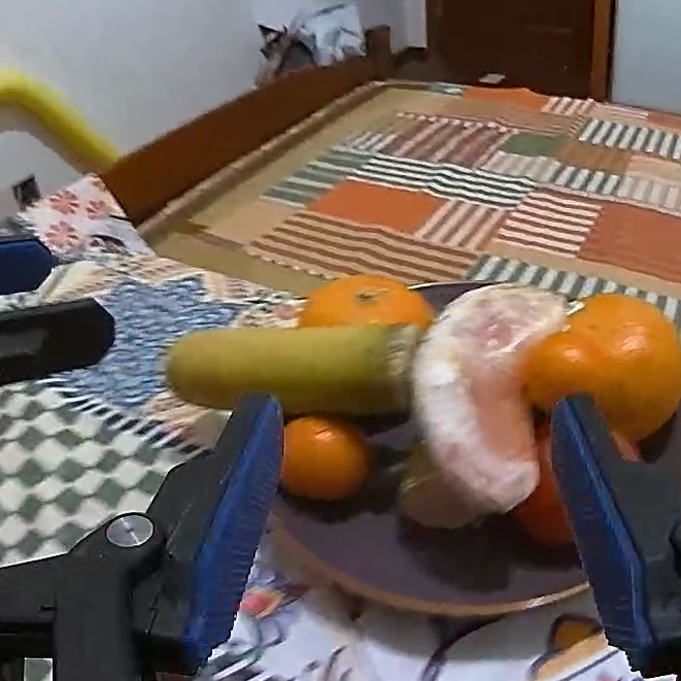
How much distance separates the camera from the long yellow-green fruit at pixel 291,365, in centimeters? 23 centimeters
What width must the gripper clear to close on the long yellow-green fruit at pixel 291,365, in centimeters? 3 centimeters
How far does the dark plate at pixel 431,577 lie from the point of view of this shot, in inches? 8 inches
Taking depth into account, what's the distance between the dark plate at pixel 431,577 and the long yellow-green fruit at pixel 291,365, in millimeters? 94 millimeters
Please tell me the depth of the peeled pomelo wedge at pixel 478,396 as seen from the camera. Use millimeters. 211 millimeters
